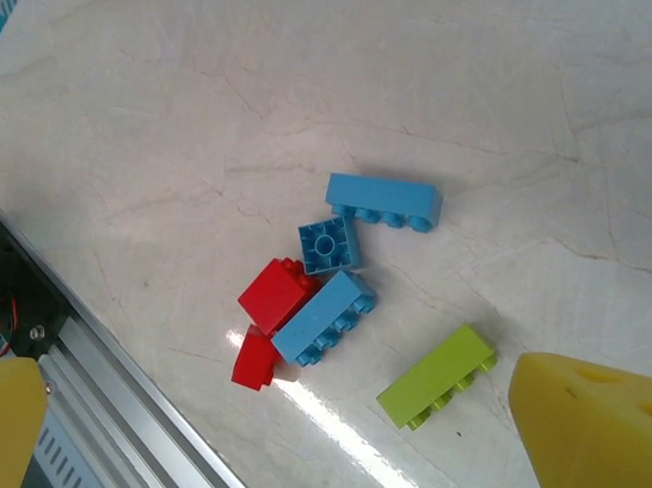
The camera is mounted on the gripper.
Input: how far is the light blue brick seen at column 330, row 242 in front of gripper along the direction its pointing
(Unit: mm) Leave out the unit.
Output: 195
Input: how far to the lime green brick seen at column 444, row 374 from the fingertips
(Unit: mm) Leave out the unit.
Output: 179
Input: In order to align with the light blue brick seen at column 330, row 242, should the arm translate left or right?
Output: right
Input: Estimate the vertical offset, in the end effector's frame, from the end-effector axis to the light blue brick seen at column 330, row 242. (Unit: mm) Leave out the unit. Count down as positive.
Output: 85
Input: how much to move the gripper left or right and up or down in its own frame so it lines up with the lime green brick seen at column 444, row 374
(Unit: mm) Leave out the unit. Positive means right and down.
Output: (89, 112)
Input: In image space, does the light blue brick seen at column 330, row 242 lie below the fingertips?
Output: no
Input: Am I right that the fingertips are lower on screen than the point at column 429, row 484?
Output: no
